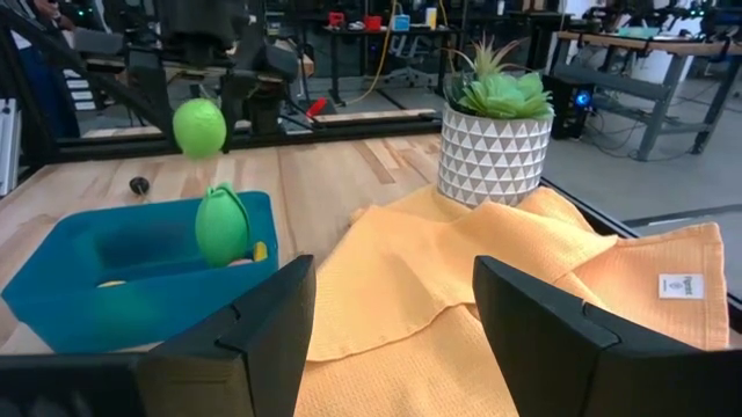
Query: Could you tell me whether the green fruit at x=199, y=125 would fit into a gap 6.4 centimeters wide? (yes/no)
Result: yes
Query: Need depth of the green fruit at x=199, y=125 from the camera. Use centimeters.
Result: 32.3 centimeters
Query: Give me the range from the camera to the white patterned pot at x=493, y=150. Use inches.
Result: 16.8 inches
